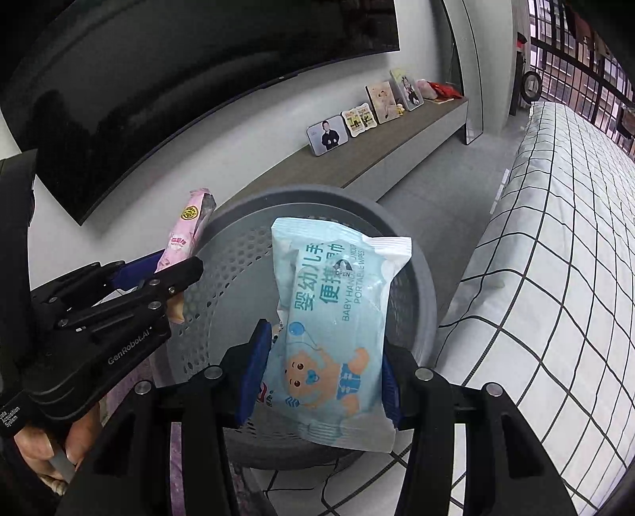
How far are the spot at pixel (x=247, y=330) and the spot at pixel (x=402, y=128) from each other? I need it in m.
1.028
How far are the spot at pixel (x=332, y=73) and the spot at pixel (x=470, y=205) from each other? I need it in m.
0.936
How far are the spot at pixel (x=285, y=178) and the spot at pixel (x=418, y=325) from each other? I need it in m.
0.774
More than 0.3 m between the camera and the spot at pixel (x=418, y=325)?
Nope.
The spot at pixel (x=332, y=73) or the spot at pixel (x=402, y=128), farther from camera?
spot at pixel (x=402, y=128)
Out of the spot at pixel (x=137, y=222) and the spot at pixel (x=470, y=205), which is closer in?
spot at pixel (x=137, y=222)
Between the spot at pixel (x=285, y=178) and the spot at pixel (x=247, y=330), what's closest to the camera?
spot at pixel (x=247, y=330)
